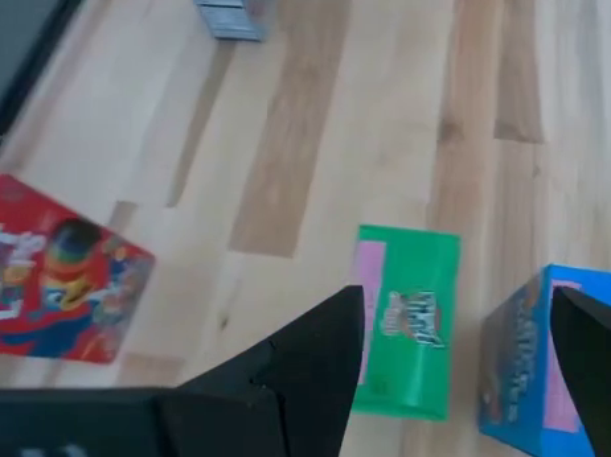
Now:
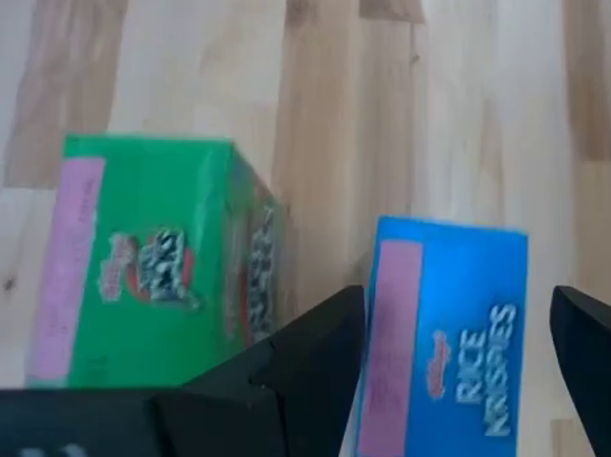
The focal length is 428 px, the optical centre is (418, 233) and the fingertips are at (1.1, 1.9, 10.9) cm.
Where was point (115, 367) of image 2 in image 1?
[391, 383]
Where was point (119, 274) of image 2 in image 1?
[395, 318]
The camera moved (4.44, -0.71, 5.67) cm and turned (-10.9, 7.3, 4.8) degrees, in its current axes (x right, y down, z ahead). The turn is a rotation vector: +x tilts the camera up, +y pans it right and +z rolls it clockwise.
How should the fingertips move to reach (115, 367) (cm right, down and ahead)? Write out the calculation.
Match in image 1: (391, 383)
Lens distortion: small
With the camera's turn undone = (391, 383) rotated by (10.9, -7.3, -4.8) degrees = (347, 302)
Parallax in x = 347 − 115 = 232 px
Pixels from centre = 347 − 418 = -71 px
Depth = (focal length × move right − pixels from centre × move ahead) / parallax = (428 × 4.44 − (-71) × 5.67) / 232 = (1900.32 − (-402.57)) / 232 = 2302.89 / 232 = 9.9 cm
Right of the camera = (x − centre x) × depth / focal length = (115 − 418) × 9.9 / 428 = -7.0 cm
Down from the camera = (y − centre y) × depth / focal length = (367 − 233) × 9.9 / 428 = 3.1 cm
From the fingertips = (right, down, depth) − fingertips = (-7.0, 3.1, 9.9) − (1.1, 1.9, 10.9) = (-8.1, 1.2, -1.0) cm
Is that point where the fingertips would close? no
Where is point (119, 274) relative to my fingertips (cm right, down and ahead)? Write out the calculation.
Match in image 1: (395, 318)
Lens distortion: small
With the camera's turn undone = (395, 318) rotated by (10.9, -7.3, -4.8) degrees = (344, 240)
Parallax in x = 344 − 119 = 225 px
Pixels from centre = 344 − 418 = -74 px
Depth = (focal length × move right − pixels from centre × move ahead) / parallax = (428 × 4.44 − (-74) × 5.67) / 225 = (1900.32 − (-419.58)) / 225 = 2319.9 / 225 = 10.3 cm
Right of the camera = (x − centre x) × depth / focal length = (119 − 418) × 10.3 / 428 = -7.2 cm
Down from the camera = (y − centre y) × depth / focal length = (274 − 233) × 10.3 / 428 = 1.0 cm
From the fingertips = (right, down, depth) − fingertips = (-7.2, 1.0, 10.3) − (1.1, 1.9, 10.9) = (-8.3, -0.9, -0.6) cm
Is that point where the fingertips would close? no
